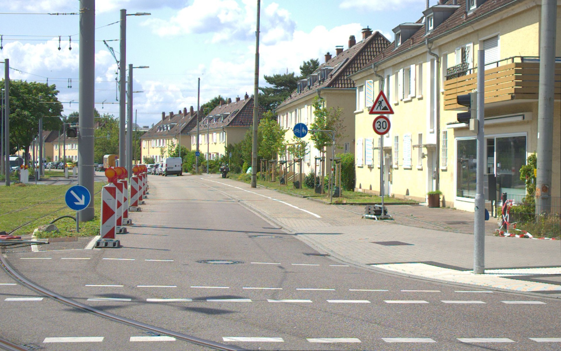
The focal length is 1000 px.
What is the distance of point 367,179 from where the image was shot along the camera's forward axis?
54.0 metres

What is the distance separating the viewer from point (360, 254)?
64.4 feet

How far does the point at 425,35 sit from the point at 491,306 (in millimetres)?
36406

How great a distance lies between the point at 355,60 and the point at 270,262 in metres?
51.9

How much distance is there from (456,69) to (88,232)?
19408 millimetres

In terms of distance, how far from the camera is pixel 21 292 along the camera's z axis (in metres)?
12.3

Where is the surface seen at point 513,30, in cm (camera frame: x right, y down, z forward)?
(725, -434, 3093)

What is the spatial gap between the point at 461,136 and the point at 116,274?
23.3 metres

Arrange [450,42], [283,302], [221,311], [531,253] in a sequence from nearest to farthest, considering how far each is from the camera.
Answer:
[221,311]
[283,302]
[531,253]
[450,42]

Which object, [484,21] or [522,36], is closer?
[522,36]

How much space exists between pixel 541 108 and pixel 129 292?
736 inches

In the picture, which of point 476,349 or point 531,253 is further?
point 531,253

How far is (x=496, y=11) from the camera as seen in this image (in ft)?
110

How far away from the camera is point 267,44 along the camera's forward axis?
212 ft

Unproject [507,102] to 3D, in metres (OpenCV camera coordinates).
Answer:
(6.44, -1.95, 28.13)

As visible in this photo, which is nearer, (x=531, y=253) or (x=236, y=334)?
(x=236, y=334)

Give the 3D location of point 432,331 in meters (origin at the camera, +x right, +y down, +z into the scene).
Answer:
(1.51, 1.56, 9.84)

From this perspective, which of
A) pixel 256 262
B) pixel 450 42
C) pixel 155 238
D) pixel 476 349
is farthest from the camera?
pixel 450 42

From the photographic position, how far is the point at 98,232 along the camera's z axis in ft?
73.7

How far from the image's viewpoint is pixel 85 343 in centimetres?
862

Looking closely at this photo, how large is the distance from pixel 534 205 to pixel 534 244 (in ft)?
24.2

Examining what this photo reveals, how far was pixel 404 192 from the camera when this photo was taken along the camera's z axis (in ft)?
149

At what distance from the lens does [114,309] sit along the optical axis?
1077 centimetres
